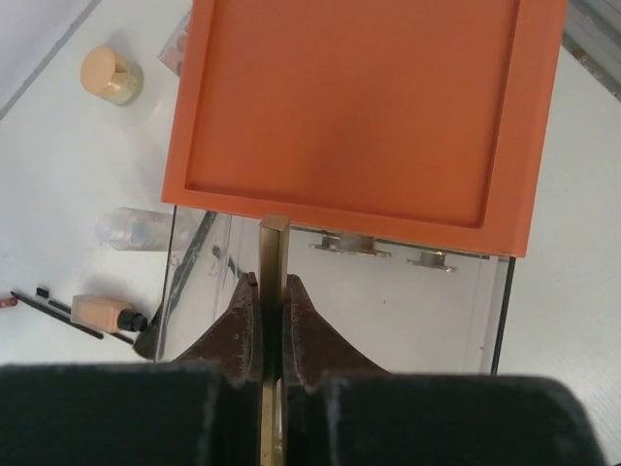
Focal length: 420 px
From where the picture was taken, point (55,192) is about fifty-three centimetres away.
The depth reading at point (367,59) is seventeen centimetres.
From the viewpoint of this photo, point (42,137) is fifty-four centimetres away.
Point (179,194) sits twenty centimetres from the camera.
